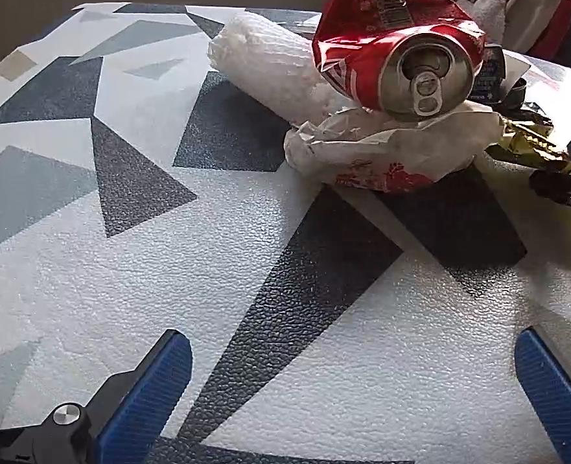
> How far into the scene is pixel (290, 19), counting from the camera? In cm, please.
48.5 cm.
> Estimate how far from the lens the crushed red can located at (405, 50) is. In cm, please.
17.4 cm.
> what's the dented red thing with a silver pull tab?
can
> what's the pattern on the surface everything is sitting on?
geometric shapes in black, grey and white
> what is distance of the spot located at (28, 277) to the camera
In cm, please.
16.3 cm.
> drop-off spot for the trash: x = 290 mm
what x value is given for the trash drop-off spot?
the trash drop-off spot is at x = 290 mm.
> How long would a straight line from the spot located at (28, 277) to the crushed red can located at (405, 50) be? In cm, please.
21.4 cm.
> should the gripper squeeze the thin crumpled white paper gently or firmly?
gently
